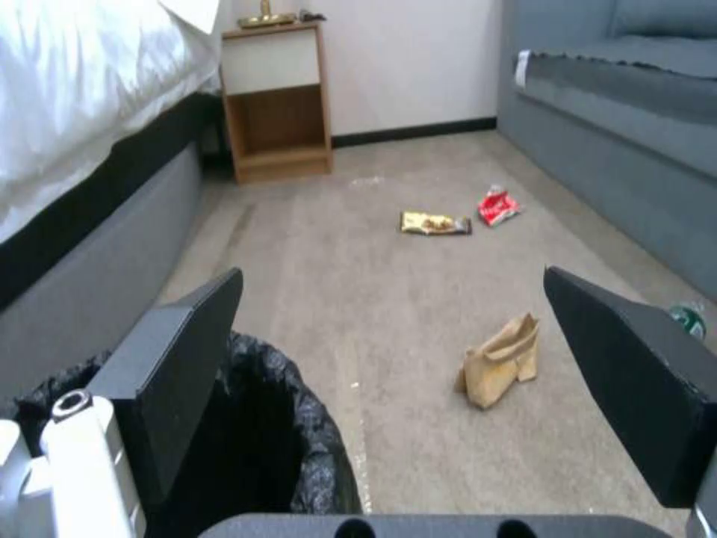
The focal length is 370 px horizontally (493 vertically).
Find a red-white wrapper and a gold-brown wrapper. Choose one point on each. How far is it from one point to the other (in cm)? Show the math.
Red-white wrapper: pixel (499, 205), depth: about 109.6 cm
Gold-brown wrapper: pixel (435, 223), depth: about 106.6 cm
Gap in the image plane: about 20.4 cm
Depth gap = 109.6 - 106.6 = 3.0 cm
Distance = sqrt(gap in the image plane^2 + depth gap^2) = sqrt(20.4^2 + 3.0^2) = 20.6 cm
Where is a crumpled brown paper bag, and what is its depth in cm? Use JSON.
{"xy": [499, 362], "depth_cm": 59.6}
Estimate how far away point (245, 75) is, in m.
1.387
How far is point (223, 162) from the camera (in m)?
1.791
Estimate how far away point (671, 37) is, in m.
1.201
